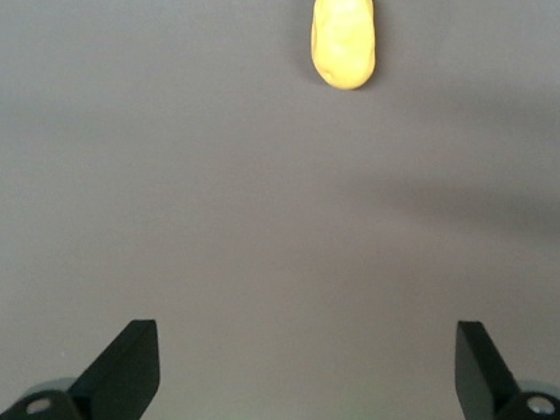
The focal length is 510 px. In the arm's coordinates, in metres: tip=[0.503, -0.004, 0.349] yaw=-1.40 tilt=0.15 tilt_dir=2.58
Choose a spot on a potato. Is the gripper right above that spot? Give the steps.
Potato: at (346, 35)
Spot straight below the gripper: (364, 156)
Offset right in the picture ~ -0.010 m
Offset up in the picture ~ 0.112 m
Picture right, in the arm's axes = (cos(yaw), sin(yaw)) = (cos(-1.40), sin(-1.40)) = (0.170, -0.985)
Picture up, in the arm's axes = (-sin(yaw), cos(yaw)) = (0.985, 0.170)
Move = offset right * picture right + offset up * picture up = -0.010 * (0.170, -0.985) + 0.112 * (0.985, 0.170) = (0.109, 0.029) m
Goal = tip + move = (0.503, -0.004) + (0.109, 0.029) = (0.612, 0.025) m
Distance to move = sqrt(0.109**2 + 0.029**2) = 0.113 m
Lined up (within 0.02 m)? 0.113 >= 0.02, so no
